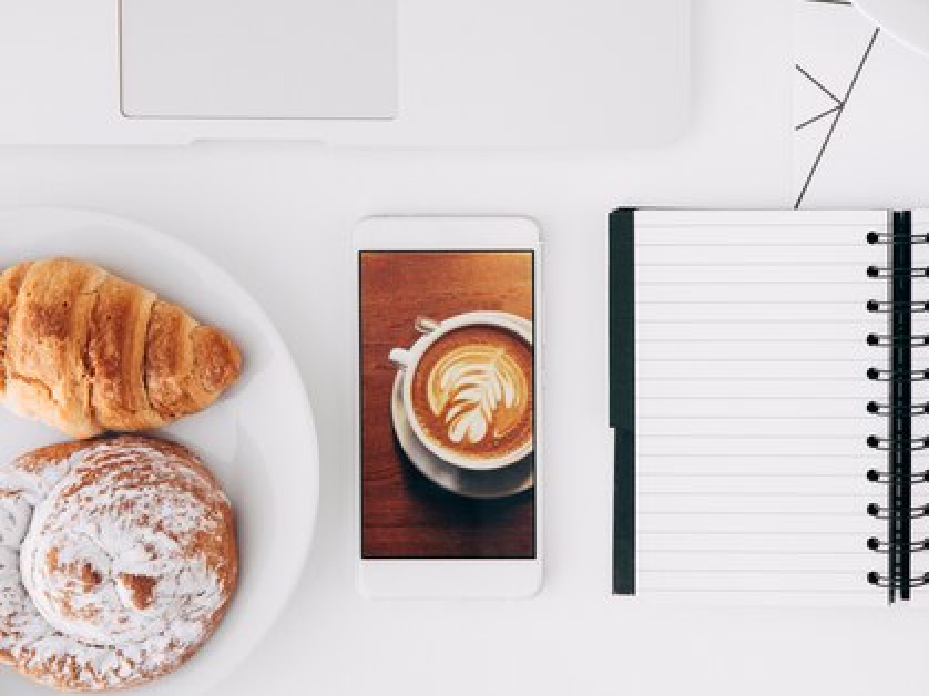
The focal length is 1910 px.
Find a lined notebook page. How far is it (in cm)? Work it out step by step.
Position in the image: (754, 406)
Endpoints: (754, 216), (759, 597)
Size in pixels = √((759 − 754)² + (597 − 216)²) = 381 px
True size ≈ 14.5 cm
Distance from the camera = focal length × true size / size in pixels = 1910 × 14.5 / 381 = 72.7 cm
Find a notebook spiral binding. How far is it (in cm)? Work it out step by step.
Position in the image: (903, 406)
Endpoints: (899, 211), (899, 597)
Size in pixels = 597 − 211 = 386 px
True size ≈ 14.6 cm
Distance from the camera = focal length × true size / size in pixels = 1910 × 14.6 / 386 = 72.2 cm
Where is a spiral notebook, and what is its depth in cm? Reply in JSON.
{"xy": [903, 406], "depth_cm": 72.4}
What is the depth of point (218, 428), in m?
0.717
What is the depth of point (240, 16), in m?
0.697
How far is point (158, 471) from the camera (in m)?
0.694
